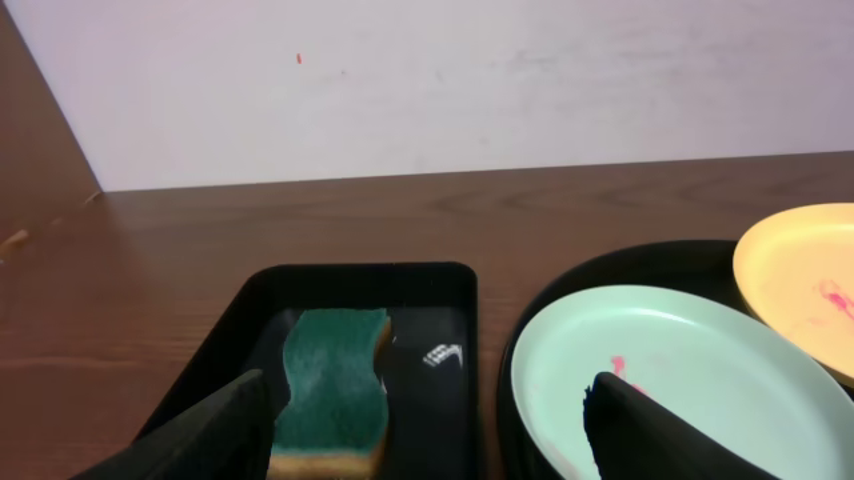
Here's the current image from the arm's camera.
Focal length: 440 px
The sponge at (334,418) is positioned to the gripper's left.
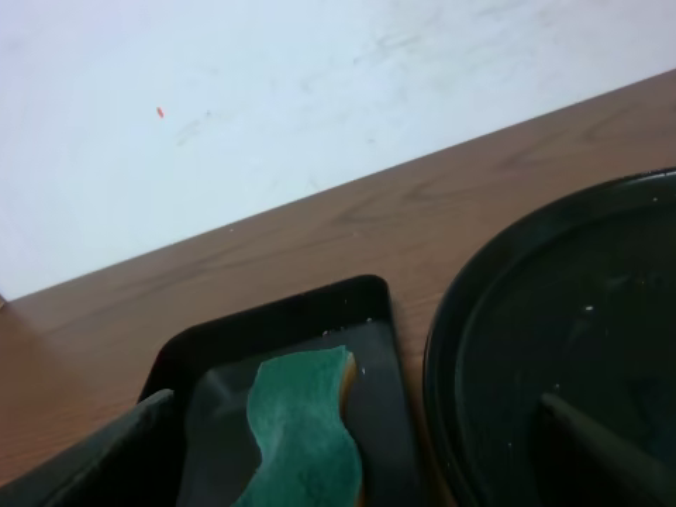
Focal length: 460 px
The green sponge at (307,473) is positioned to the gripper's left.
